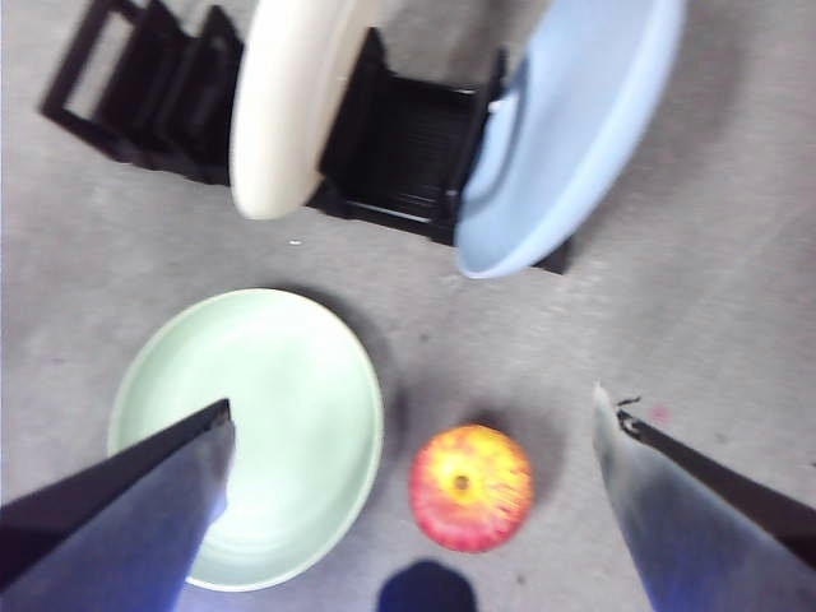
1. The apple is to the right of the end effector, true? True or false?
true
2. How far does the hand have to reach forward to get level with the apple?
The axial distance from the jaws to the apple is 14.0 cm.
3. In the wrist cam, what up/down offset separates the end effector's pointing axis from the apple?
In the tool frame, the up-or-down offset from the tool line to the apple is 13.4 cm down.
